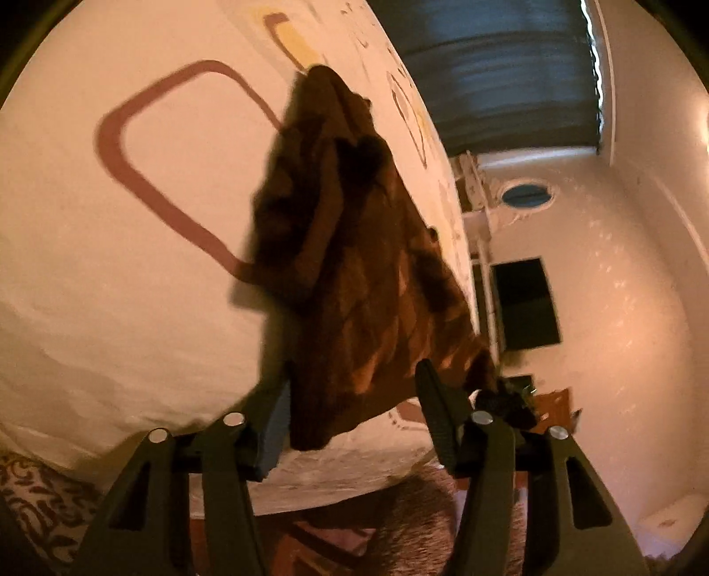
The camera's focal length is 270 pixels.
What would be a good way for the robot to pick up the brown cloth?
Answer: Pinch a fold and lift gently
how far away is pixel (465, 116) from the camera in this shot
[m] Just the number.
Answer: 2.43
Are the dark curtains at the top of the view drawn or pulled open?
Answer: The dark curtains are drawn shut.
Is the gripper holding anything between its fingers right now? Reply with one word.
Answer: Unclear
